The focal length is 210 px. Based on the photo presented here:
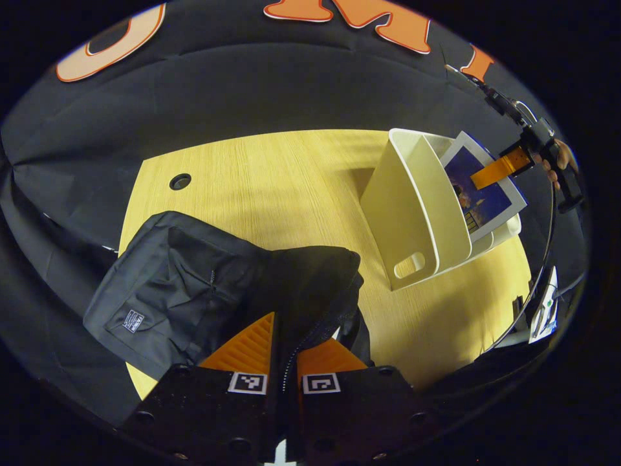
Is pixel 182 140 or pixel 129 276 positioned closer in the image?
pixel 129 276

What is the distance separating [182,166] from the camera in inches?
16.96

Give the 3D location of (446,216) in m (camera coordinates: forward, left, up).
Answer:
(0.288, -0.227, 0.031)

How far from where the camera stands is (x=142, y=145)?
0.358 metres

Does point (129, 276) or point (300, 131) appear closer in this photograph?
point (129, 276)

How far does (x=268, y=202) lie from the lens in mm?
406

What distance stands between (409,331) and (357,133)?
601 mm

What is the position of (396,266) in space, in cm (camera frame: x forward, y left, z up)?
(34.5, -15.7, -6.7)

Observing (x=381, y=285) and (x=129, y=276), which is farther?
(x=381, y=285)

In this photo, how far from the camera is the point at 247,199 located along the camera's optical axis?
404 mm

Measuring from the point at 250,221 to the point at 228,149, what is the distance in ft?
0.843

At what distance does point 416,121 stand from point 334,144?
331mm

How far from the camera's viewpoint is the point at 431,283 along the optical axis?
0.371 m

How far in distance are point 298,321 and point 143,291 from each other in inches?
11.06

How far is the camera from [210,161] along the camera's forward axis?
1.463ft

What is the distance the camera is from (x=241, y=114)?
1.316ft

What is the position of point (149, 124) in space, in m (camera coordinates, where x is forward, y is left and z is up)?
(0.311, 0.361, 0.300)

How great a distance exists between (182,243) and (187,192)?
0.175 meters

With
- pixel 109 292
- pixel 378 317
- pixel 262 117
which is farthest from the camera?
pixel 262 117

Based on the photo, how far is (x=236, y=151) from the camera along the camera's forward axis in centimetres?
46.8

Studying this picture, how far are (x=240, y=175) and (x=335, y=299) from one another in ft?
1.324

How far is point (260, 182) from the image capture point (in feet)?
1.409

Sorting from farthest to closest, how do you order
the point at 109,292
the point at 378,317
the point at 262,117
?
1. the point at 262,117
2. the point at 378,317
3. the point at 109,292
